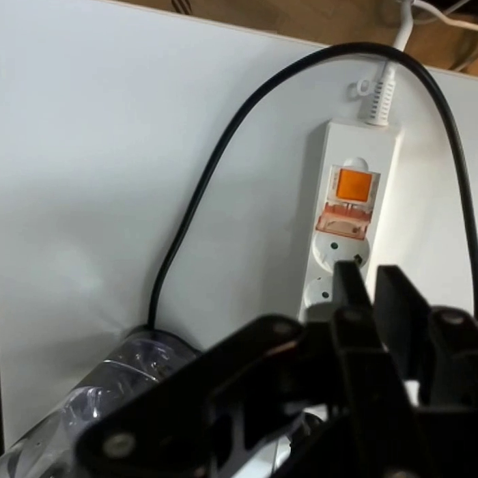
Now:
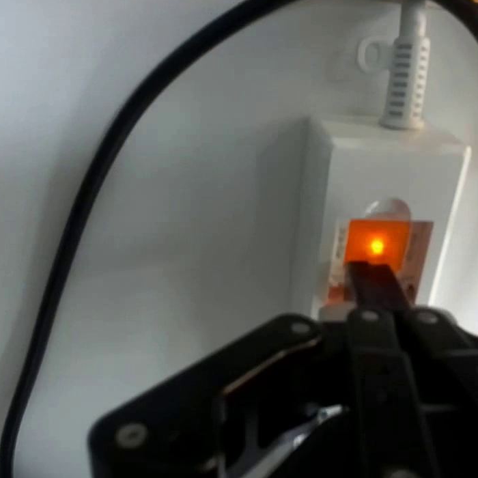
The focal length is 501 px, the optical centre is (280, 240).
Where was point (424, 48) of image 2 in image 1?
[391, 85]
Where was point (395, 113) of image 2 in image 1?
[372, 116]
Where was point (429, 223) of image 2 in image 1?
[378, 174]
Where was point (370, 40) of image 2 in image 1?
[363, 79]
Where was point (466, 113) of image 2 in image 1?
[424, 124]
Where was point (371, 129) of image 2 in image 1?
[357, 124]
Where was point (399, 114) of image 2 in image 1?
[373, 117]
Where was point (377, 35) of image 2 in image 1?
[368, 77]
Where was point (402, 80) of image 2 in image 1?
[376, 99]
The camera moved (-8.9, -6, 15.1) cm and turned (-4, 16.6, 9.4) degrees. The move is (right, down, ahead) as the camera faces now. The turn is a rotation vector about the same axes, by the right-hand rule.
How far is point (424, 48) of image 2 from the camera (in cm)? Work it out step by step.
In image 1: (391, 85)
Lens distortion: small
Corrected for the turn = (391, 85) rotated by (4, -16.6, -9.4) degrees = (216, 44)
Parallax in x = 216 - 424 = -208 px
Pixels from centre = 216 - 280 = -64 px
Depth = (focal length * move right - pixels from centre * move ahead) / parallax = (501 * (-8.9) - (-64) * 15.1) / (-208) = (-4458.9 - (-966.4)) / (-208) = -3492.5 / (-208) = 16.8 cm
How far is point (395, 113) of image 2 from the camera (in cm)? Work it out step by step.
In image 1: (372, 116)
Lens distortion: small
Corrected for the turn = (372, 116) rotated by (4, -16.6, -9.4) degrees = (202, 77)
Parallax in x = 202 - 395 = -193 px
Pixels from centre = 202 - 280 = -78 px
Depth = (focal length * move right - pixels from centre * move ahead) / parallax = (501 * (-8.9) - (-78) * 15.1) / (-193) = (-4458.9 - (-1177.8)) / (-193) = -3281.1 / (-193) = 17.0 cm
